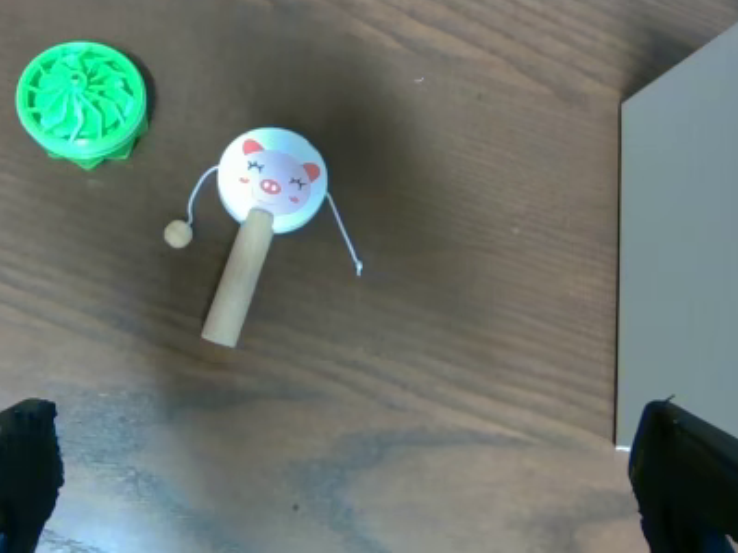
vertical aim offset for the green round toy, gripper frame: up: 0.5 inches
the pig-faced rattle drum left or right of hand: left
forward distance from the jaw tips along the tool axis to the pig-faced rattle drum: 7.2 inches
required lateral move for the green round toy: left
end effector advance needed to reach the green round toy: 6.9 inches
